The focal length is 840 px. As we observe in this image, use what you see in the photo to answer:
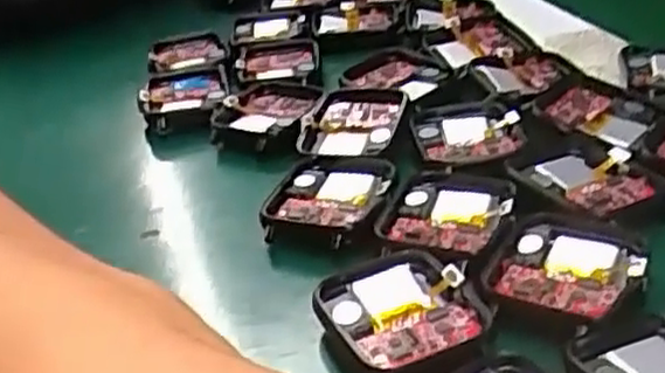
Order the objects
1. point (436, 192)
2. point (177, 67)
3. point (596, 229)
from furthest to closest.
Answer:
1. point (177, 67)
2. point (436, 192)
3. point (596, 229)

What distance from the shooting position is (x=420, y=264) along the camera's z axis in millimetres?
237

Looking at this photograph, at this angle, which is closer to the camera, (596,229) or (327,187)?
(596,229)

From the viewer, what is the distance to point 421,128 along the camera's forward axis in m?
0.305

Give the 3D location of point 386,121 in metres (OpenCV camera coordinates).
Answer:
(0.020, -0.024, 0.312)

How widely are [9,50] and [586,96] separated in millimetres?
311

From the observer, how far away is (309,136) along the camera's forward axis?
31.4cm

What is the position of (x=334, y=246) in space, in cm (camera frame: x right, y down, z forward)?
(0.1, 1.8, 25.6)

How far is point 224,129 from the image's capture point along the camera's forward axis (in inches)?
12.86

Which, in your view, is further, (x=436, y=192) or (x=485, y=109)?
(x=485, y=109)

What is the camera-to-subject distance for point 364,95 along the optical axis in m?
0.328

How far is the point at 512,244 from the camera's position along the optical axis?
0.239m

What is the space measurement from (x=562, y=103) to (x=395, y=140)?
61mm

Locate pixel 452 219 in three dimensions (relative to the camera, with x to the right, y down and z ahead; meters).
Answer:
(0.037, 0.010, 0.258)

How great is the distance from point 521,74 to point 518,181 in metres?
0.085

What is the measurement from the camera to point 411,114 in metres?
0.314

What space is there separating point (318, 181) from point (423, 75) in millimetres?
87

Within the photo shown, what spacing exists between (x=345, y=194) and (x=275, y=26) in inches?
6.69

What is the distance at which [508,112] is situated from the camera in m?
0.303

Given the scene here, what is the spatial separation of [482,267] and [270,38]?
0.223m

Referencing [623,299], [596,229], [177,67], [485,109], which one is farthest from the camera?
[177,67]

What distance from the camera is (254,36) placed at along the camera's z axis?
41.7 centimetres

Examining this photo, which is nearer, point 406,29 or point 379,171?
point 379,171
